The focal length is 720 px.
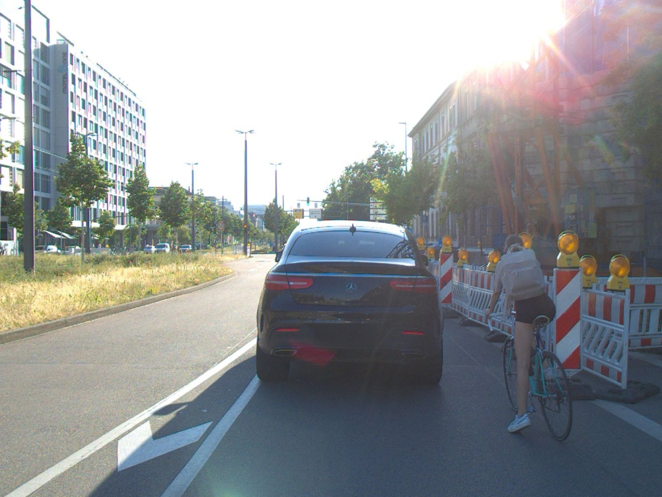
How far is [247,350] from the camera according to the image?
32.9ft

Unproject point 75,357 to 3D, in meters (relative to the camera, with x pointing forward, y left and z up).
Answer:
(9.47, 3.29, -1.34)

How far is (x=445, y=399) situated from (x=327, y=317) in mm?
1439

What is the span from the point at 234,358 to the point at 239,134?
67.1 meters

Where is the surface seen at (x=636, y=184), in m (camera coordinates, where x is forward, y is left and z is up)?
(15.66, -6.80, 1.35)

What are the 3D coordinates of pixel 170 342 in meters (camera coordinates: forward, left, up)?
(10.79, 2.37, -1.33)

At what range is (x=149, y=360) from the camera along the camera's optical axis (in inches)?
368

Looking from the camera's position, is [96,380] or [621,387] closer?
[621,387]

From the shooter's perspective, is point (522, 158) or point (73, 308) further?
point (522, 158)

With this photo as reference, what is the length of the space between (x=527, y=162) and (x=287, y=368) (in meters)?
11.7

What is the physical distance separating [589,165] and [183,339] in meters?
10.4

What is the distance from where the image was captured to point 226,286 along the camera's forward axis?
23635mm

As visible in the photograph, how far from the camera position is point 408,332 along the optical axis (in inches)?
276

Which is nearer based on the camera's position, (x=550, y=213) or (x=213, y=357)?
(x=213, y=357)

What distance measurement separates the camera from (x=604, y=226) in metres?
15.8

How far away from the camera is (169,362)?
900 cm

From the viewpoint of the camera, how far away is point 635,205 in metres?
15.8

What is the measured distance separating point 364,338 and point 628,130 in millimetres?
8618

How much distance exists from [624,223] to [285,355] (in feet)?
37.9

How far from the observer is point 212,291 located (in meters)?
21.5

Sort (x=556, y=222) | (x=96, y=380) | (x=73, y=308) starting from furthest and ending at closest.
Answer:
(x=556, y=222), (x=73, y=308), (x=96, y=380)

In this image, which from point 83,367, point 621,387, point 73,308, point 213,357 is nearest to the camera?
point 621,387

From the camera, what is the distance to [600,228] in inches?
611
